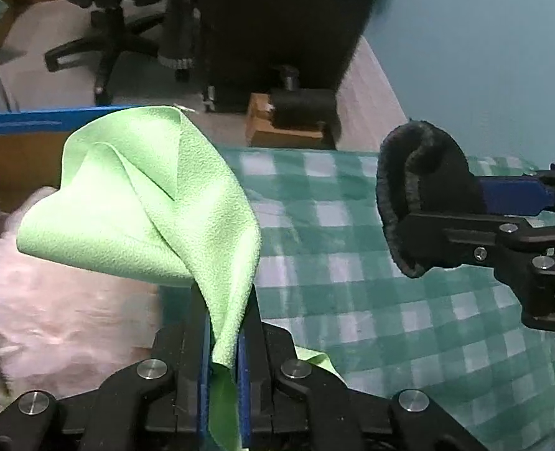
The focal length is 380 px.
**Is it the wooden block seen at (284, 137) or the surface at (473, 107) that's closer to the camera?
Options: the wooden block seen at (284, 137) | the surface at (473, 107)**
the surface at (473, 107)

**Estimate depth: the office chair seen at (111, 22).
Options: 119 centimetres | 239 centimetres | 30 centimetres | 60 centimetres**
119 centimetres

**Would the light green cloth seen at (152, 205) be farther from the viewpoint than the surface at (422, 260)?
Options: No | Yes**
No

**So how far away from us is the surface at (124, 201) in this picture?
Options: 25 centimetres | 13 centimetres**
13 centimetres

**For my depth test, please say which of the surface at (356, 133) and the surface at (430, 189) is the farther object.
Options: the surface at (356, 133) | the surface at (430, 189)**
the surface at (356, 133)

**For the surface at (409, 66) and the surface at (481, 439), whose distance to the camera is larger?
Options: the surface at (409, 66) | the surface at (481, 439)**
the surface at (409, 66)

